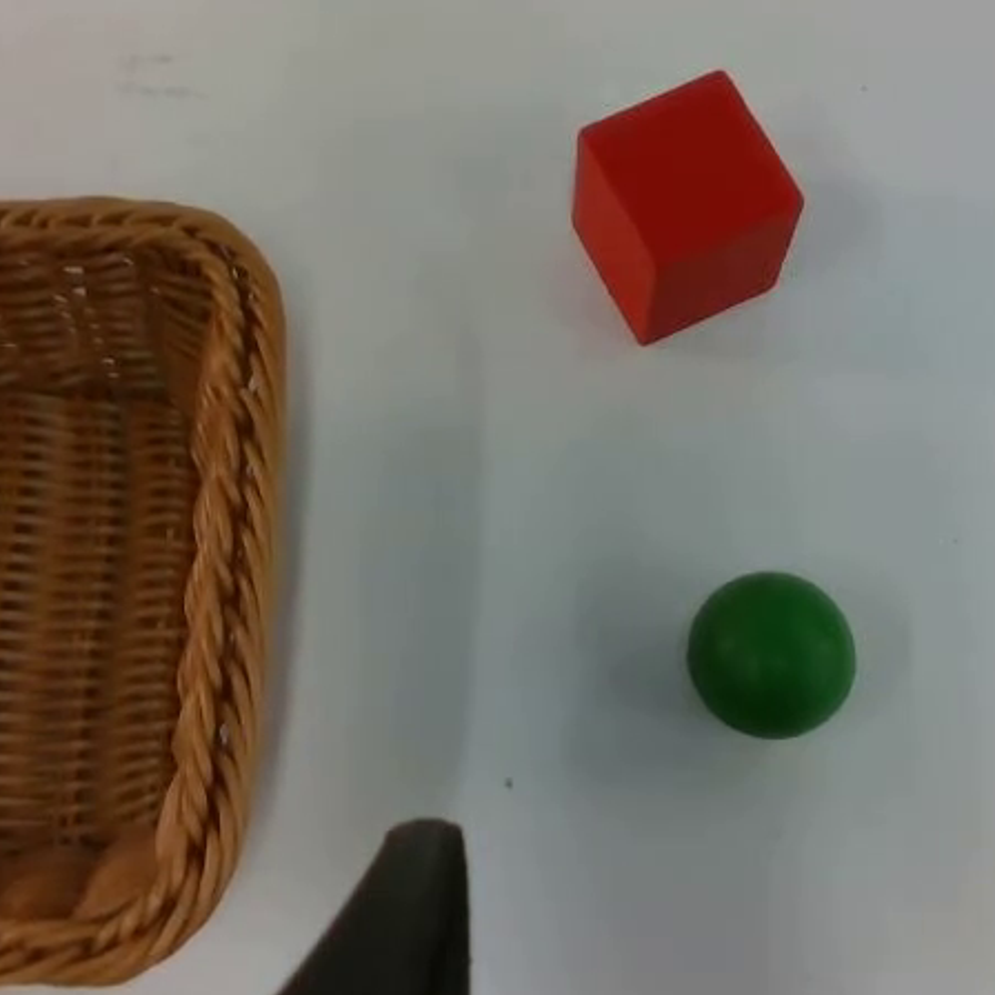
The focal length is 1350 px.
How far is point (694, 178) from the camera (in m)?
0.382
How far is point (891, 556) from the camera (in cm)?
39.6
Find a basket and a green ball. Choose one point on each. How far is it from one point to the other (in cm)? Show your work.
Basket: pixel (54, 376), depth ≈ 39.3 cm
Green ball: pixel (769, 638), depth ≈ 34.5 cm
Gap across the image ≈ 21.1 cm
Depth gap = 39.3 - 34.5 = 4.8 cm
Straight-line distance = sqrt(gap across the image^2 + depth gap^2) = sqrt(21.1^2 + 4.8^2) = 21.6 cm
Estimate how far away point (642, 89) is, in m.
0.451
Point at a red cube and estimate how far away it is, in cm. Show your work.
Location: (687, 194)
Opposite edges: (641, 104), (730, 305)
Size in pixels = sqrt((730 - 641)^2 + (305 - 104)^2) = 220 px
True size ≈ 6.6 cm
Depth = focal length * true size / size in pixels = 1350 * 6.6 / 220 = 40.5 cm
